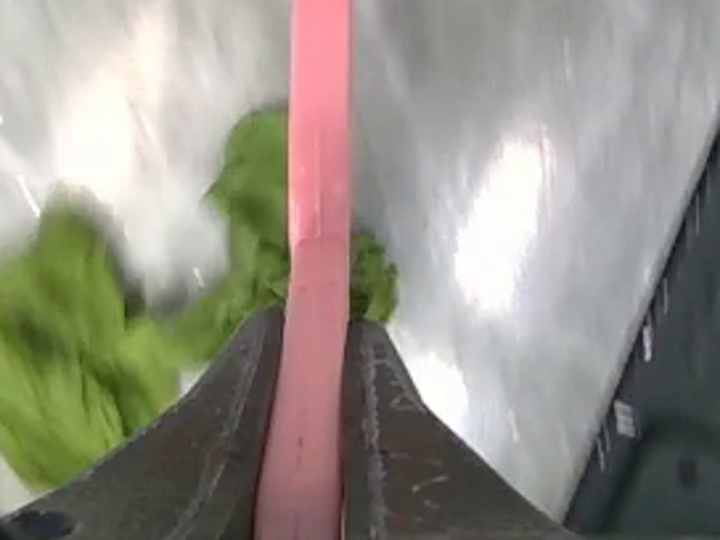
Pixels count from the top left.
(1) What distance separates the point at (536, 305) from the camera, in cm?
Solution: 32.0 cm.
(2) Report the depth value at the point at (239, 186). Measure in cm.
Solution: 30.1 cm.
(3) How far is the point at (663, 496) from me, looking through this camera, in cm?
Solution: 33.2 cm.
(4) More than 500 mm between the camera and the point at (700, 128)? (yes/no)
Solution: No.
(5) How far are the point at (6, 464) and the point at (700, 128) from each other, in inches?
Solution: 9.3 in.
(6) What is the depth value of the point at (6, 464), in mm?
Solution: 325 mm.
